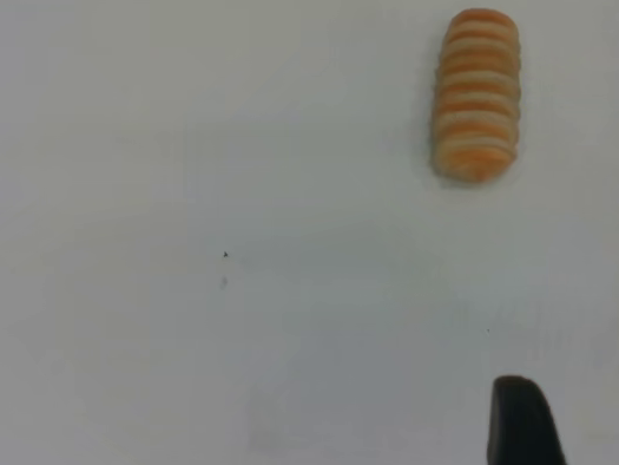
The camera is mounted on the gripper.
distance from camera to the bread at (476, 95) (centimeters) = 53.0
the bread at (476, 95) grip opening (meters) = 0.065
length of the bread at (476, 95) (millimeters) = 139
